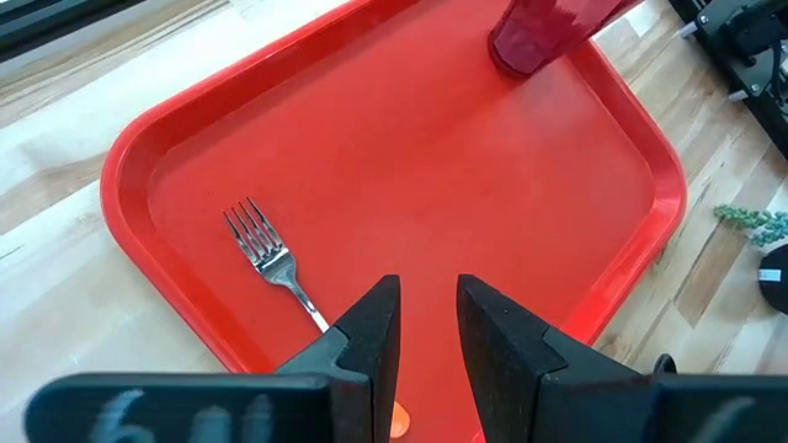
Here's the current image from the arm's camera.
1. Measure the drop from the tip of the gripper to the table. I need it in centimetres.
20.0
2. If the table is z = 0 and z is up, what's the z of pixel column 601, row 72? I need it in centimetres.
1.6
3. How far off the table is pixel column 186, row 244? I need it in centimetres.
0.0
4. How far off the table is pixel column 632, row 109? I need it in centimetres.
2.0
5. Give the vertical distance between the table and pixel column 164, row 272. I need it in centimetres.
2.2
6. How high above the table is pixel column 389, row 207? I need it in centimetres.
0.0
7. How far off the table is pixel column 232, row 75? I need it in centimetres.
2.3
